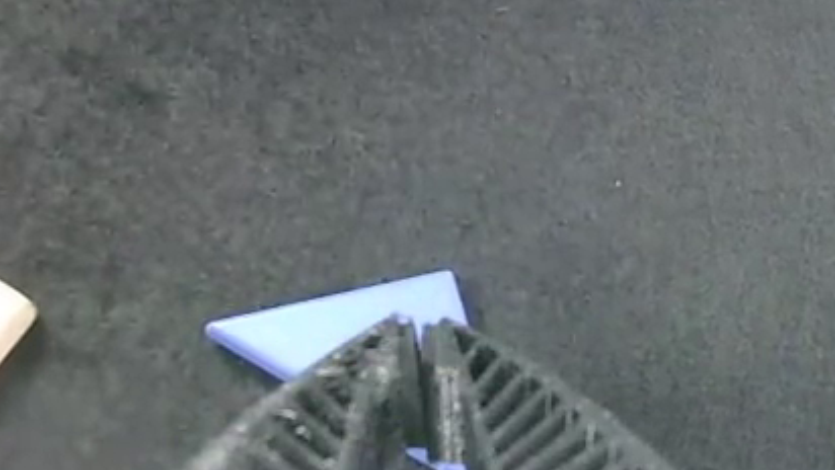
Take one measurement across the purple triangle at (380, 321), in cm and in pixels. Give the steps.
Physical span ≈ 4.4 cm
Opposite edges: (232, 354), (462, 303)
Apparent span = √((462 - 232)² + (354 - 303)²) = 236 px
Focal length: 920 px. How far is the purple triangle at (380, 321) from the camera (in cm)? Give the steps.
Depth = focal length · physical span / apparent span = 920 · 4.4 / 236 = 17.2 cm
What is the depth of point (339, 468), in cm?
10.2
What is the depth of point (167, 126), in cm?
19.2
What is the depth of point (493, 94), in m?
0.211
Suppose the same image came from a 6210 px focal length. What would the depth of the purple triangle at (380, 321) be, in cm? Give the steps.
Depth = focal length · physical span / apparent span = 6210 · 4.4 / 236 = 115.8 cm
